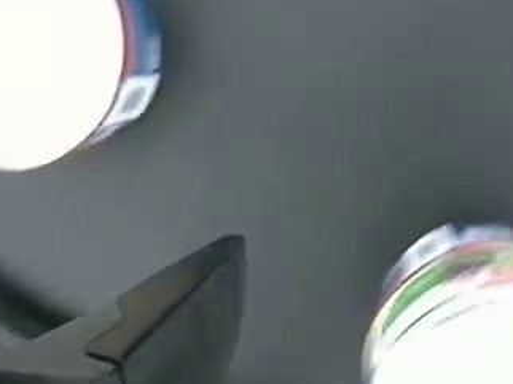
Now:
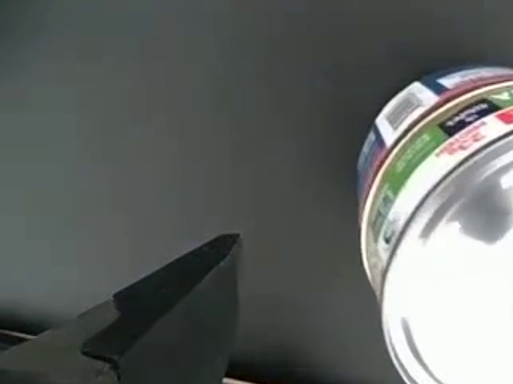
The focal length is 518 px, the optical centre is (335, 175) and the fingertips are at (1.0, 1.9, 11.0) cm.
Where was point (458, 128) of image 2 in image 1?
[464, 268]
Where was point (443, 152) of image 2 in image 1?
[449, 283]
